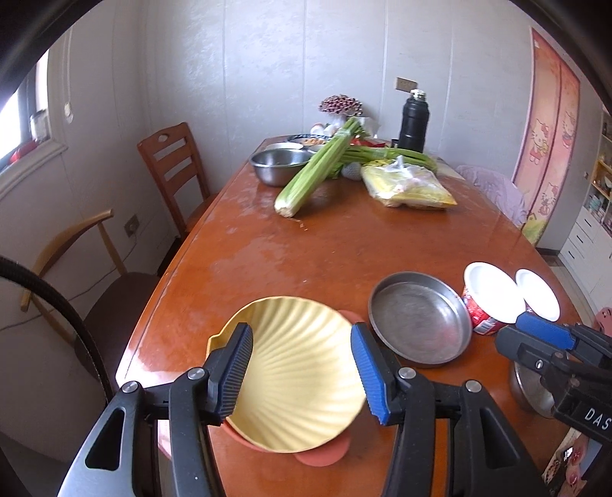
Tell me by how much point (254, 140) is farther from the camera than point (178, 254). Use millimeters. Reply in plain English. Measured from the camera, point (254, 140) sits behind point (178, 254) by 729 millimeters.
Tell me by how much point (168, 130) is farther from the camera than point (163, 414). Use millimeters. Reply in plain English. Measured from the camera, point (168, 130) sits behind point (163, 414) by 801 millimeters.
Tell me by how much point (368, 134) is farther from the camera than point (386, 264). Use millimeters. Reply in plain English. Measured from the camera, point (368, 134) sits behind point (386, 264) by 242 millimeters.
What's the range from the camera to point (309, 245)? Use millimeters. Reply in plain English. The scene depth at point (309, 245) is 374 millimeters.
